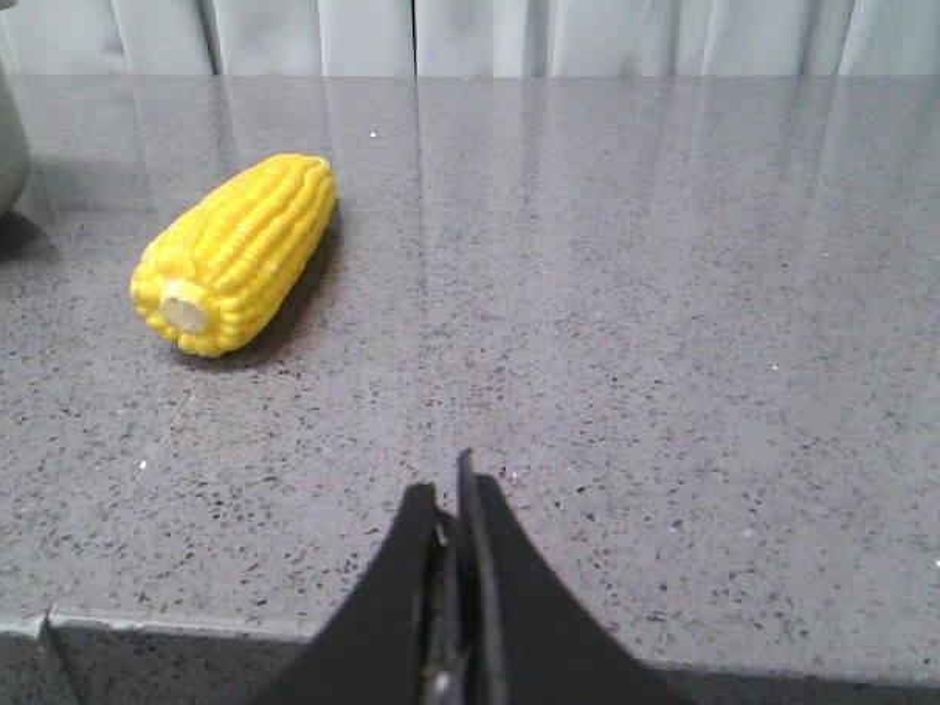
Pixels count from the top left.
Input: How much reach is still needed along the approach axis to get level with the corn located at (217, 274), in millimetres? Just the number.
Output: 161
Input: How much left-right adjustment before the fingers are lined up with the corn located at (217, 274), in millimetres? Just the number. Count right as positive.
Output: -82
